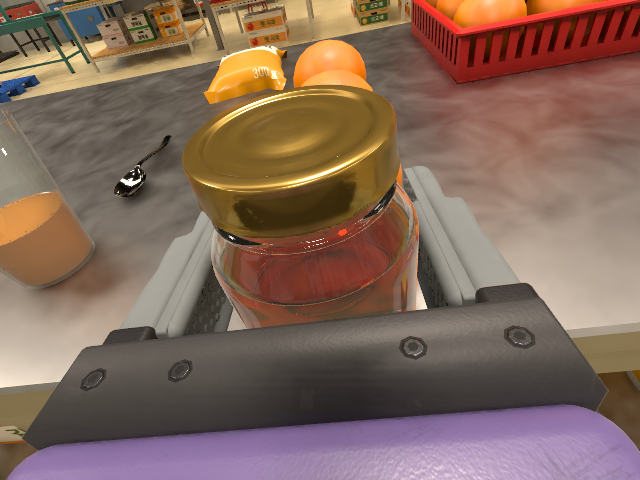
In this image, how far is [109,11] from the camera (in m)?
6.80

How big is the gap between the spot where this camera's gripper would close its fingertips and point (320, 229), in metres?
0.07

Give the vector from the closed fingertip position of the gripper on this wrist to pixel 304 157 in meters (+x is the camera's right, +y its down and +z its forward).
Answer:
(-0.003, -0.006, -0.073)

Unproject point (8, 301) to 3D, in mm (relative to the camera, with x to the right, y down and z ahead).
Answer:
(-234, 46, 257)

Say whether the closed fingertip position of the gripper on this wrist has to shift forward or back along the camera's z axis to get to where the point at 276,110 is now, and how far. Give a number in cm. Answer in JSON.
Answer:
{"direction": "back", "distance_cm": 5.0}

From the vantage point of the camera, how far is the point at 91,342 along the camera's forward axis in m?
0.21

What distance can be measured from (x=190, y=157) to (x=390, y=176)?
2.00 inches

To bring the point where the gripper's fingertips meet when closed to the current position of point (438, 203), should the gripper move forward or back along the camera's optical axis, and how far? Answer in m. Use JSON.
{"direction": "back", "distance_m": 0.040}

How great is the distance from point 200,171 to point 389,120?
4.7 cm

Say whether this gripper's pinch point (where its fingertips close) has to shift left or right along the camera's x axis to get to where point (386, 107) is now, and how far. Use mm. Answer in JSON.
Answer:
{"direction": "right", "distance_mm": 17}

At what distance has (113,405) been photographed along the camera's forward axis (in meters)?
0.06

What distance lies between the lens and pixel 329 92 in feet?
0.34

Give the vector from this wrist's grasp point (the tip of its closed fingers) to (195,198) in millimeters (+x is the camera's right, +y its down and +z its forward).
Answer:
(-115, -25, 164)

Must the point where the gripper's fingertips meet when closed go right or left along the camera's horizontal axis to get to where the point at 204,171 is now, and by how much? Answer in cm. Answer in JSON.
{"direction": "left", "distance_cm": 2.7}

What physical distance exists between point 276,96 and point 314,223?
2.11 inches

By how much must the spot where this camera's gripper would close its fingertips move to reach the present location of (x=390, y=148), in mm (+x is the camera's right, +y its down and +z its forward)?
(17, -8, -72)

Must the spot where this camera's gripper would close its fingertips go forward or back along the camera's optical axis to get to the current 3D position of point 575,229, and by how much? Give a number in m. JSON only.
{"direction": "forward", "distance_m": 0.062}

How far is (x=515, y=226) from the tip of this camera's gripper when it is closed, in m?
0.15

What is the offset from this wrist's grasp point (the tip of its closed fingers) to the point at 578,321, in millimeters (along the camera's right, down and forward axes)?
(130, 54, 19)

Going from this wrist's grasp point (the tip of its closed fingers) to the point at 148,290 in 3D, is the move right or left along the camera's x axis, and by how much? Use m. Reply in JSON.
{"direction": "left", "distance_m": 0.051}
